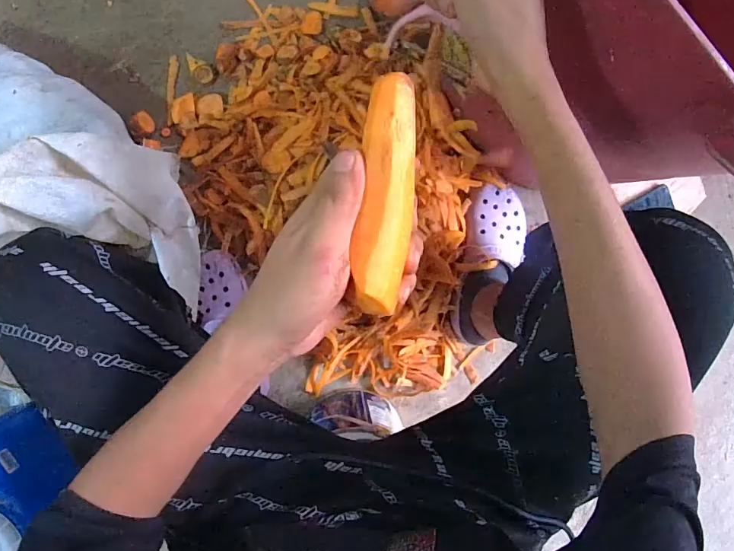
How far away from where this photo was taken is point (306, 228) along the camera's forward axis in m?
0.242

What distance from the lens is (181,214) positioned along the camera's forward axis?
552mm

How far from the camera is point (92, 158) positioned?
0.442 meters

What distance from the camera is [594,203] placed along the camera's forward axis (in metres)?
0.240

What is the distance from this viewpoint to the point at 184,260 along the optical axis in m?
0.582

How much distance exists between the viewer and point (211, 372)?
25.4 centimetres

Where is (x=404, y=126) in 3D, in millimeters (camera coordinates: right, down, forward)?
(23, -79, 243)

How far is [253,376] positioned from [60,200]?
1.072ft

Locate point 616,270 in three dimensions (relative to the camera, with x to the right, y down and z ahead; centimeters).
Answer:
(14.2, -0.5, 23.6)

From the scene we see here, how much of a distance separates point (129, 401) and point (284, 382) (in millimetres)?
419

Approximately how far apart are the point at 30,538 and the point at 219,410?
182 mm

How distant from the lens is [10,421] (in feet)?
1.487

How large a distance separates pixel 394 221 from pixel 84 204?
0.368 meters

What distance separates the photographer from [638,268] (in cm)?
23.8

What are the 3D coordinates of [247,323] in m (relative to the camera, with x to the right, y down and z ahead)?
(-0.065, 0.026, 0.249)

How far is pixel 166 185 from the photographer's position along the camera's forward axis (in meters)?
0.525

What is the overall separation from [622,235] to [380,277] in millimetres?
144
